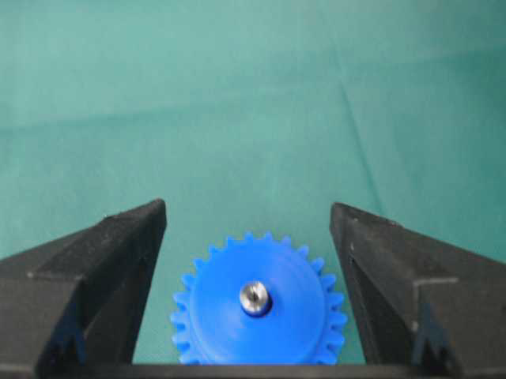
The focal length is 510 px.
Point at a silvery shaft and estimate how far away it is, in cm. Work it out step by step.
Position in the image: (254, 297)
Opposite edges: (247, 283), (263, 315)
Apparent size = √((263 − 247)² + (315 − 283)²) = 36 px
Real size ≈ 1.5 cm
Distance = focal length × real size ÷ apparent size = 510 × 1.5 ÷ 36 = 21.2 cm
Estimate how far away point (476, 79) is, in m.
0.332
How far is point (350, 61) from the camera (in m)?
0.343
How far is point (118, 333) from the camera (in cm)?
12.1
